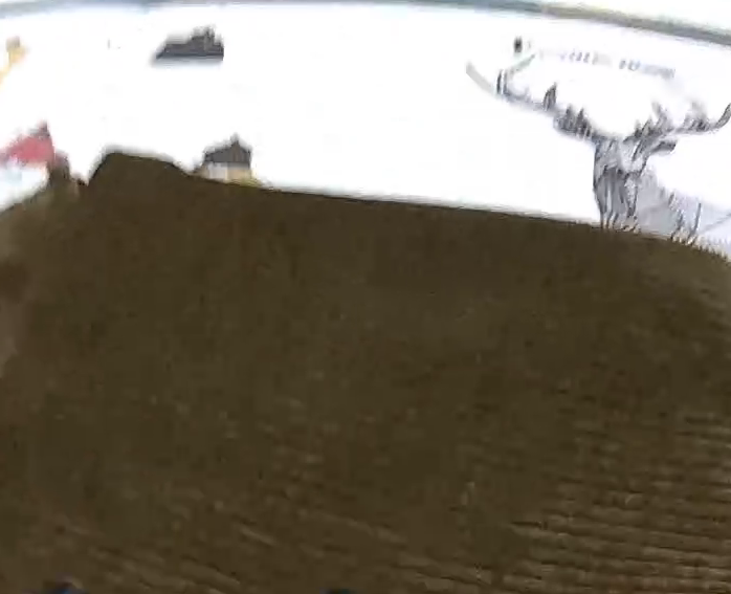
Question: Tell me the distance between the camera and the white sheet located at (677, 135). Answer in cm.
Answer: around 49 centimetres

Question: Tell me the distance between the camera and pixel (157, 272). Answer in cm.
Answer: around 32 centimetres

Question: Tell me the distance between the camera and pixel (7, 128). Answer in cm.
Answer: around 50 centimetres

